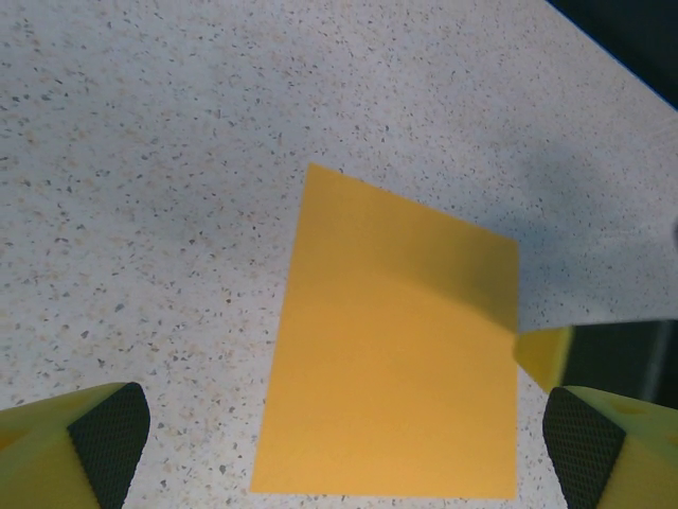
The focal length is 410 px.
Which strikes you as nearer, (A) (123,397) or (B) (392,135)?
(A) (123,397)

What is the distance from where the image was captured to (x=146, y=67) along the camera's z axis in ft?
0.773

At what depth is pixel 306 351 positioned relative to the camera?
0.798 ft

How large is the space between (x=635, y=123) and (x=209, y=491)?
1.928 ft

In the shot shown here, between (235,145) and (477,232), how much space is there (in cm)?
19.8

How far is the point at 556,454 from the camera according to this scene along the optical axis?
0.088 meters

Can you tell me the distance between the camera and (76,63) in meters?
0.219

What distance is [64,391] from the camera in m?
0.186

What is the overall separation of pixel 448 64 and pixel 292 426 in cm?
31.8

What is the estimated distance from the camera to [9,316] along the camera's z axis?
183mm

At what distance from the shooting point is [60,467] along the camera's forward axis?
67 mm

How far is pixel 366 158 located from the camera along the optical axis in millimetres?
295

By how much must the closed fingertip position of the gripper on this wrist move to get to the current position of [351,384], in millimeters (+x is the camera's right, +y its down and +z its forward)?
(6, 45, 159)

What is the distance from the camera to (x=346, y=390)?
250 millimetres

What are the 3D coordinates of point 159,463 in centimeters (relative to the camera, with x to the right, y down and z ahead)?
(-8.6, 10.1, 19.7)

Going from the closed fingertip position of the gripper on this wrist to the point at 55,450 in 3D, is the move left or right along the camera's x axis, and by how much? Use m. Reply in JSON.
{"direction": "left", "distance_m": 0.047}

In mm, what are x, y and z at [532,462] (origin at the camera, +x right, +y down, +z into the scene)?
(145, 156, 305)

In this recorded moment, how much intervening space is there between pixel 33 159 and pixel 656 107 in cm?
67.5

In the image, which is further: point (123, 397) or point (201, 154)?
point (201, 154)

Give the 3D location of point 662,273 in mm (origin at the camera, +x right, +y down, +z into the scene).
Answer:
(359, 21, 452)

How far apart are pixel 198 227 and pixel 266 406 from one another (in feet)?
0.347

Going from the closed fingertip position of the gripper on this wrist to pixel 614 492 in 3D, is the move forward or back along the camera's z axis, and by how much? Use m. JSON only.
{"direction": "back", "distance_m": 0.023}

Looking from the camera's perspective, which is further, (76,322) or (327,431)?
(327,431)

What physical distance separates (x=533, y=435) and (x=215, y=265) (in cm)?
26.7

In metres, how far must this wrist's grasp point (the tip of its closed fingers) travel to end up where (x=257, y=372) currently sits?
0.146

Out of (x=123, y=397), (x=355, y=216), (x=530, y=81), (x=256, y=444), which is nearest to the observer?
(x=123, y=397)

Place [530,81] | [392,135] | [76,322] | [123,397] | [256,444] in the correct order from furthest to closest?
1. [530,81]
2. [392,135]
3. [256,444]
4. [76,322]
5. [123,397]
